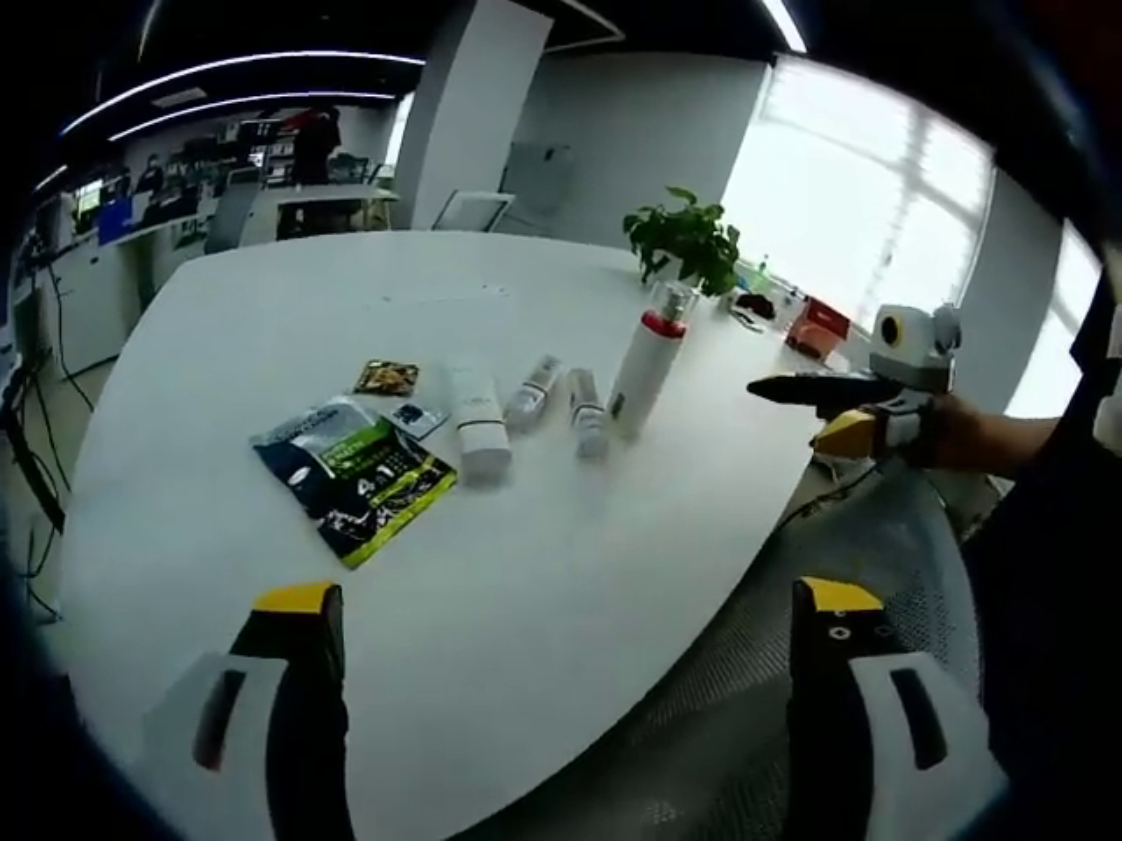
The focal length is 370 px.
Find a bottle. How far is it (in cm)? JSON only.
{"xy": [660, 332], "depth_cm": 33.2}
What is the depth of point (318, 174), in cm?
244.8
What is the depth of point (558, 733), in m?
0.152
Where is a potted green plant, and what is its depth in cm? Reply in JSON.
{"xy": [691, 235], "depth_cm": 90.6}
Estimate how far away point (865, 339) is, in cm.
172.2
